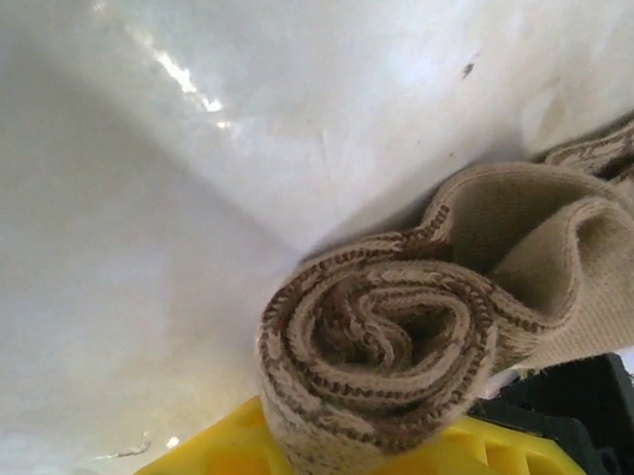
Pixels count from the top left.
1. What's the depth to the surface at <510, 242> in cm? Roughly is fine.
9 centimeters from the camera.
2. How far is the tan-and-brown argyle sock at <377, 344> from where the picture was taken in cm? Roughly is fine.
I'd say 7 centimeters.
3. How far does the camera sit from the surface at <539, 336> in cm? Roughly is fine.
Depth: 8 centimeters.
4. Checking: how far is the surface at <521, 349> from my camera right now in cm? Roughly is fine.
Estimated at 8 centimeters.
5. please estimate depth for the surface at <250, 435>
(in cm) Roughly is fine.
Maybe 7 centimeters.
6. How far is the surface at <332, 336> from me, looking through this camera in cm? Roughly is fine.
Estimated at 7 centimeters.
7. Tell me the distance between the camera and the surface at <351, 306>. (in cm) Roughly is fine.
Somewhere near 7 centimeters.
